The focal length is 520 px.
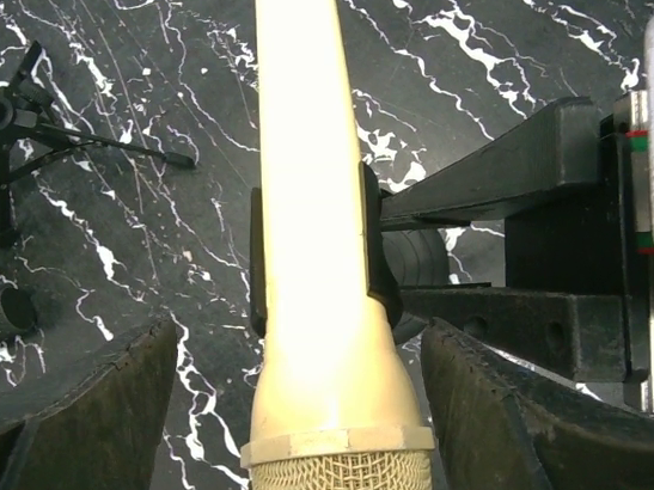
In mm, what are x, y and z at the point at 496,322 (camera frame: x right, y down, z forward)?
(50, 23, 155)

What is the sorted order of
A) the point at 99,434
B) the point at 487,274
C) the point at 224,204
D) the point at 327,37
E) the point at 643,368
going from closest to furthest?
the point at 99,434
the point at 643,368
the point at 327,37
the point at 487,274
the point at 224,204

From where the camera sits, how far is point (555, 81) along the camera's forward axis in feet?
1.235

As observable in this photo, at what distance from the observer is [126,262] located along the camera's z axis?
403 mm

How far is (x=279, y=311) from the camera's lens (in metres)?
0.135

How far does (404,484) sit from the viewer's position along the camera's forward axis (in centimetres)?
10.9

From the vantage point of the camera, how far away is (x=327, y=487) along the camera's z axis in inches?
4.15

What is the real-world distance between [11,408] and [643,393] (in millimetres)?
136

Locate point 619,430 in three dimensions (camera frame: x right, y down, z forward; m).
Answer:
(0.038, 0.024, 0.067)

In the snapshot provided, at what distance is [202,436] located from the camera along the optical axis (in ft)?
1.266

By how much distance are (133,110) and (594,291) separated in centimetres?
37.6

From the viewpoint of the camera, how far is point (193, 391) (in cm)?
39.0

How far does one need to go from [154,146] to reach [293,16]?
0.856 ft

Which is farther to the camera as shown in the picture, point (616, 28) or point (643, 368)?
point (616, 28)

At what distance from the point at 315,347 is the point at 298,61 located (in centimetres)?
9.7

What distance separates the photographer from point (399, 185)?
38.4 cm

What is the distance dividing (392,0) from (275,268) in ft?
1.057

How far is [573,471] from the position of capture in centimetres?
6.5

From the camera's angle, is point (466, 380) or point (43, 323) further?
point (43, 323)

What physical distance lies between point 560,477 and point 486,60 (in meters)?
0.365

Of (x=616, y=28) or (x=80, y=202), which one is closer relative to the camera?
(x=616, y=28)

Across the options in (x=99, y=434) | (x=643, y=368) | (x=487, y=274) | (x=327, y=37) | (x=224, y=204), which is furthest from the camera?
(x=224, y=204)

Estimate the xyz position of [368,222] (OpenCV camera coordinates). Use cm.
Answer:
(1.2, -0.6, 14.8)
